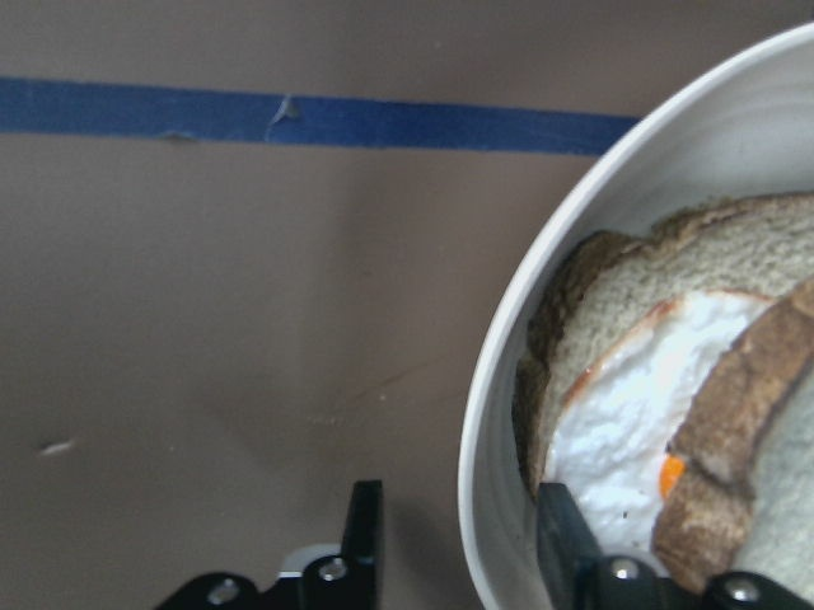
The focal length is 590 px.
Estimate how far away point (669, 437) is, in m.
0.15
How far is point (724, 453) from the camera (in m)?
0.13
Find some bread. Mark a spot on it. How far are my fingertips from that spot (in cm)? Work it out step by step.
Where the fingertips would meet: at (456, 518), depth ≈ 16.0 cm
Bread: at (751, 244), depth ≈ 14.7 cm
Ahead = object depth - fingertip depth = 14.7 - 16.0 = -1.3 cm
Right of the fingertips ≈ 7.3 cm
Down from the fingertips ≈ -7.3 cm
Total distance = √(ahead² + right² + down²) = √((-1.3)² + 7.3² + (-7.3)²) = 10.4 cm
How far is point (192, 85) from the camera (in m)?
0.12
